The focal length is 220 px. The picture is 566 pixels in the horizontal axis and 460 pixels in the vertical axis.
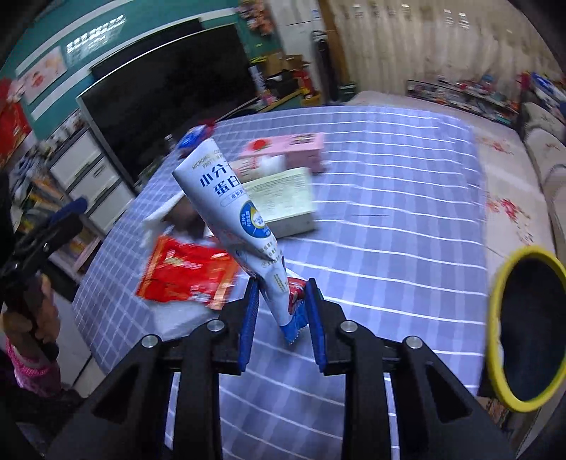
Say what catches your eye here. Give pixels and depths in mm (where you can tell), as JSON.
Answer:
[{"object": "yellow-rimmed bin", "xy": [494, 310]}, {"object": "checked tablecloth", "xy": [389, 219], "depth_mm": 205}, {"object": "white-and-blue sachet", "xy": [244, 226], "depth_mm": 97}]

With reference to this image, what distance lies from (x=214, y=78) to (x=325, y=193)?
1.808 meters

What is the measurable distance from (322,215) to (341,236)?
0.037 m

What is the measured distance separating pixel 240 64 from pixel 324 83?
938mm

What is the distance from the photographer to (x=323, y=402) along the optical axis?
12.2cm

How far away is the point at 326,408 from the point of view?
0.118m

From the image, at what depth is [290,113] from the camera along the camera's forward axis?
398mm

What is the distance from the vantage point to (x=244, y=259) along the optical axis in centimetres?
10.4

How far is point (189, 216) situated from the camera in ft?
0.905

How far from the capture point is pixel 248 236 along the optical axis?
9.8 cm

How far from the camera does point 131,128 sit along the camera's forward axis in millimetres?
1115

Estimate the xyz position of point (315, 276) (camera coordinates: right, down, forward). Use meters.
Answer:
(0.031, 0.040, 0.192)

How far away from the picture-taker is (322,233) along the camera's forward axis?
219 millimetres

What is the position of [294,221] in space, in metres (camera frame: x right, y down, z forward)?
(0.013, -0.010, 0.213)

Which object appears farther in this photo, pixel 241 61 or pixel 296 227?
pixel 241 61

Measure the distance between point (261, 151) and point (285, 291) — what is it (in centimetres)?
23.0

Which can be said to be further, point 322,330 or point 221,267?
point 221,267

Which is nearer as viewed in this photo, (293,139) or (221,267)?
(221,267)
